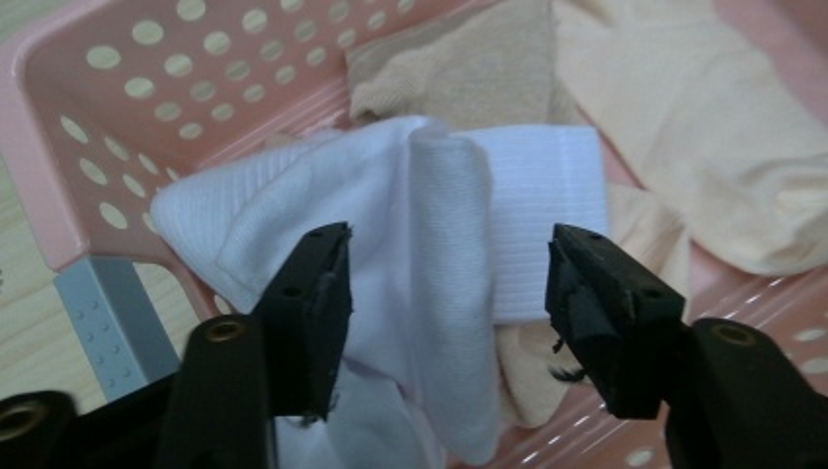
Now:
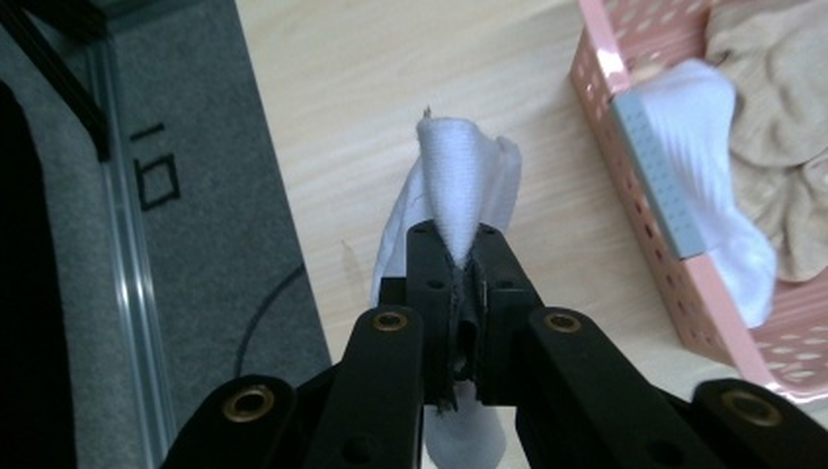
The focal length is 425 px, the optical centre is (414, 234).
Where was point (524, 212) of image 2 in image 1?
hidden
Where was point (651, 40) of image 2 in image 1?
[288, 107]
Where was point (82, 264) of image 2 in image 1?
out of view
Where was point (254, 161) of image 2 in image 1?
hidden
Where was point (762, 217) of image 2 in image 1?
hidden
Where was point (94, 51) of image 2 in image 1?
out of view
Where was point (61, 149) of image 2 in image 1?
out of view
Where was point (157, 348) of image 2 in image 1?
out of view
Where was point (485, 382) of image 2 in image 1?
on the gripper
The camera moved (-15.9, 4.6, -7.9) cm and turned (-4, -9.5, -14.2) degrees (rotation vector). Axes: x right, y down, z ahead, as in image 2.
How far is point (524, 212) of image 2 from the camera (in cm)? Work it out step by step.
In image 1: hidden, so can't triangulate
Depth ≈ 27.4 cm
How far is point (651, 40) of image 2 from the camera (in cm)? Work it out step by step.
In image 1: (288, 107)
Lens distortion: small
With the camera's turn undone = (288, 107) rotated by (4, 9.5, 14.2) degrees = (397, 60)
Disparity in x = 397 - 651 = -254 px
Pixels from centre = 397 - 414 = -17 px
Depth = (focal length * move right - pixels from centre * move ahead) / disparity = (425 * (-15.9) - (-17) * (-7.9)) / (-254) = (-6757.5 - 134.3) / (-254) = -6891.8 / (-254) = 27.1 cm
